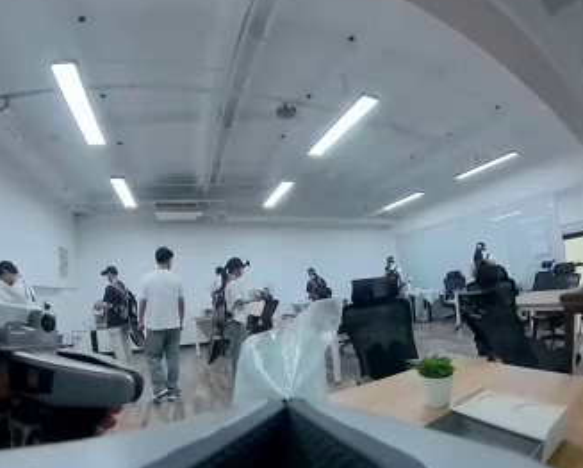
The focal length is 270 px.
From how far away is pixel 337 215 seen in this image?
6299 millimetres

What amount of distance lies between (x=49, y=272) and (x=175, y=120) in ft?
10.833

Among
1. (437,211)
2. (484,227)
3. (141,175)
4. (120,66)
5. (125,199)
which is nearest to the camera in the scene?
(120,66)

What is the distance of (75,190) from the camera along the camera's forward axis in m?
4.315

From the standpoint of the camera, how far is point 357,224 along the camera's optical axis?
6389mm

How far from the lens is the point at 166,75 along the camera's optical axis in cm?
257.4

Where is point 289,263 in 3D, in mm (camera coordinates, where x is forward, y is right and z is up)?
(5698, -36, -625)

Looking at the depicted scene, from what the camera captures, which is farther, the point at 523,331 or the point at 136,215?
the point at 136,215

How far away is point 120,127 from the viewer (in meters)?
3.177

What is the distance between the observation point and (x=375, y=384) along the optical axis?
901 millimetres

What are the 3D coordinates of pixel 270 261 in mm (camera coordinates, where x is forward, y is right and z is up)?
(5617, -449, -579)

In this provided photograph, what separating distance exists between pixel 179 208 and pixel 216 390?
11.868 feet

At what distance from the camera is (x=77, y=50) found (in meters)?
1.927

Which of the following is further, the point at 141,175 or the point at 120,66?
the point at 141,175

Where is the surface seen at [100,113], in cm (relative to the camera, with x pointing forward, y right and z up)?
(281.9, -232.4, 154.7)

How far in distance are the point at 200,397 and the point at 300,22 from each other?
13.378ft

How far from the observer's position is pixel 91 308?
14.497ft

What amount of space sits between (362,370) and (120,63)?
11.238ft

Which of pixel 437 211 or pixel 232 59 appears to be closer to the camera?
pixel 232 59

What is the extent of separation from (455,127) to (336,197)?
297.3 centimetres

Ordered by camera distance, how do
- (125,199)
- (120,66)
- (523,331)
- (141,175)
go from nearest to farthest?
(523,331)
(120,66)
(125,199)
(141,175)

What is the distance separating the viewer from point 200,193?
5.354 meters

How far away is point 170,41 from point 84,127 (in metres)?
1.148
